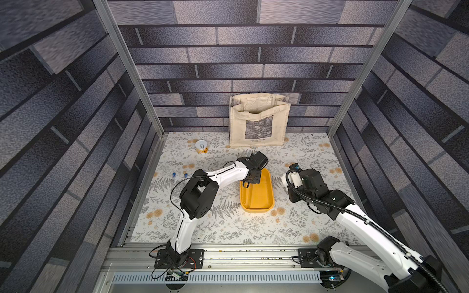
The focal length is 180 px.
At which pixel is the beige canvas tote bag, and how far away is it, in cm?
(258, 119), 95.0 cm
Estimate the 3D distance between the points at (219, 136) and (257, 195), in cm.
49.4
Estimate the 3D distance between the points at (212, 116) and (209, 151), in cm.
23.9
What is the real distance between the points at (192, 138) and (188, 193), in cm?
69.9
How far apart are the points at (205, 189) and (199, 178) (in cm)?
4.1
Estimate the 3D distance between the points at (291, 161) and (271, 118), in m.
0.297
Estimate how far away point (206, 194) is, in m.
0.526
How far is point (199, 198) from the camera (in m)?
0.532
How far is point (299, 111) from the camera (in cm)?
114.8
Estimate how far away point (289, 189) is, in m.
0.695
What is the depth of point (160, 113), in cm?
114.9
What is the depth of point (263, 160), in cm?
78.6
